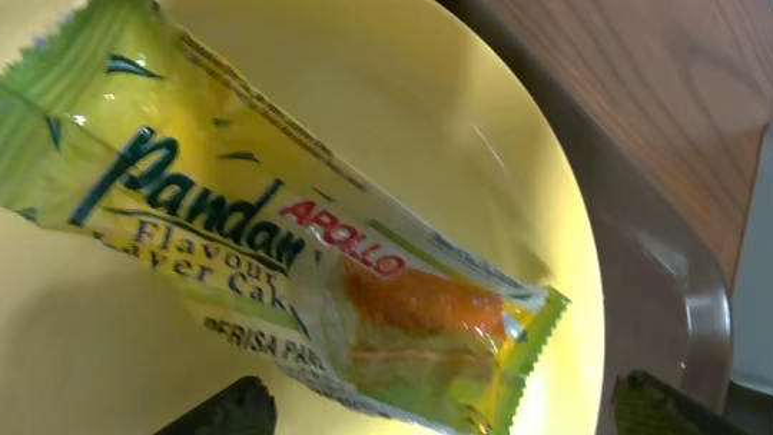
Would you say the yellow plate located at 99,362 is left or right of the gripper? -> left
